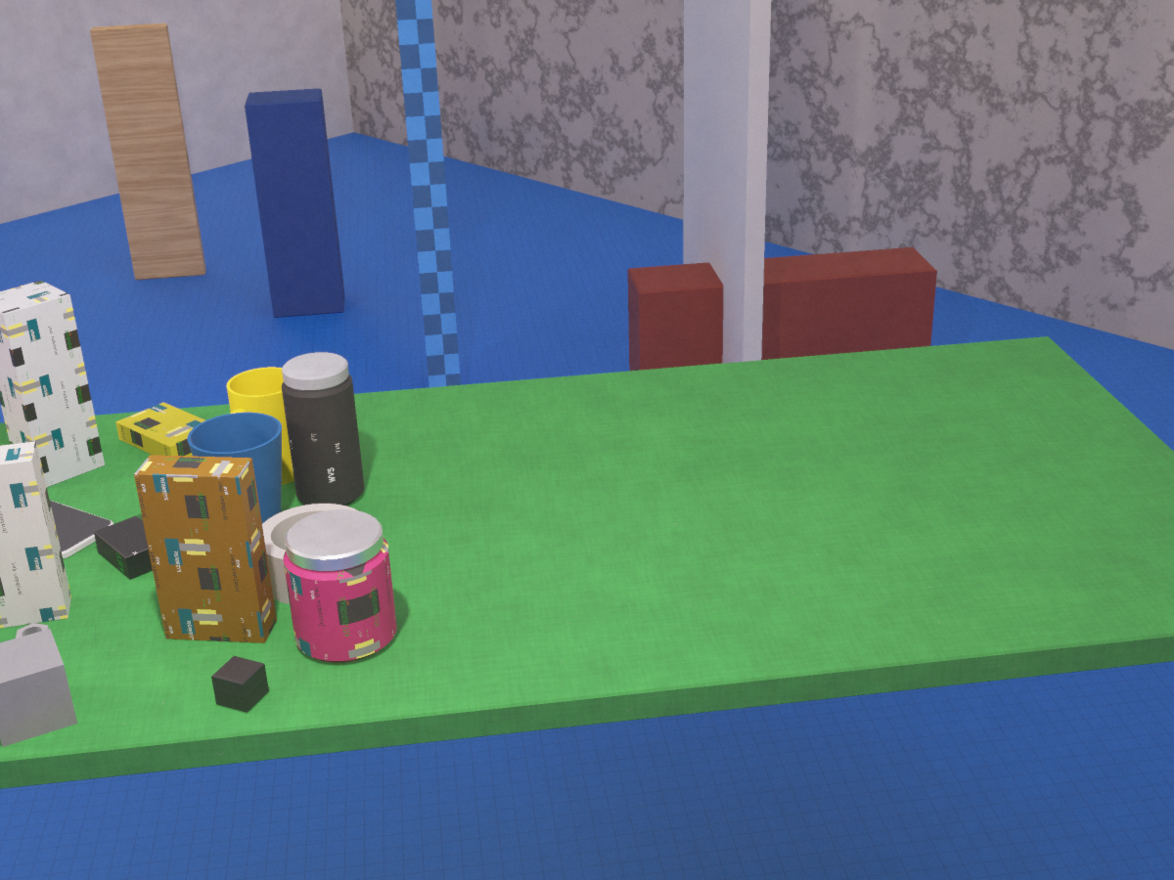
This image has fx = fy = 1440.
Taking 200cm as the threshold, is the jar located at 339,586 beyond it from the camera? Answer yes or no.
No.
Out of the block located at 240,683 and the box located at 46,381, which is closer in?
The block.
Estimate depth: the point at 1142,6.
Roughly 306cm.
